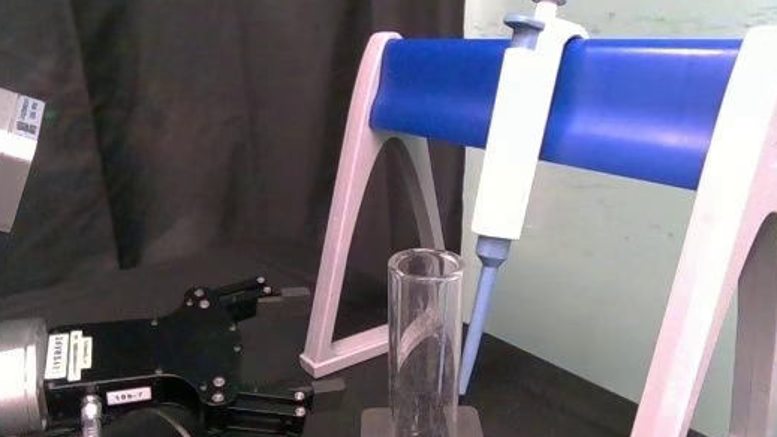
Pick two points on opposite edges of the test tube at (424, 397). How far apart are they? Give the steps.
Physical span ≈ 1.6 cm
Edge pixels: (389, 397), (457, 397)
Span in pixels = 457 − 389 = 68 px
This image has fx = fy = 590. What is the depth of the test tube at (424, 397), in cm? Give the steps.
Distance from the camera = focal length × physical span ÷ span in pixels = 590 × 1.6 ÷ 68 = 13.9 cm
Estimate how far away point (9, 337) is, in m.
0.283
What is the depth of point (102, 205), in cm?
69.1
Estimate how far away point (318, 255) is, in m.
0.774
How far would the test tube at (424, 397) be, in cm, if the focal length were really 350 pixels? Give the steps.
Distance from the camera = focal length × physical span ÷ span in pixels = 350 × 1.6 ÷ 68 = 8.2 cm
